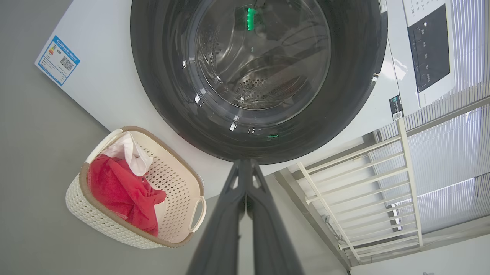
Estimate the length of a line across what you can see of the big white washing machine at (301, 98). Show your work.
Actual span ≈ 90.0 cm
Edges: (73, 98), (436, 98)
Span in pixels = 436 - 73 = 363 px
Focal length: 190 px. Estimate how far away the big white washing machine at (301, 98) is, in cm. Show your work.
Distance from the camera = focal length × actual span / span in pixels = 190 × 90.0 / 363 = 47.1 cm
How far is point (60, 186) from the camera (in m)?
0.379
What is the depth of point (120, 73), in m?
0.420
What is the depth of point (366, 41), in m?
0.319
